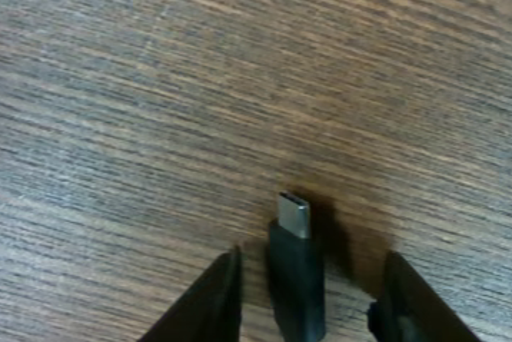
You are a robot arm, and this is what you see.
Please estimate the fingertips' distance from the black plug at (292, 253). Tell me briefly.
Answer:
The black plug at (292, 253) is located 0.8 cm from the end effector's fingertips.
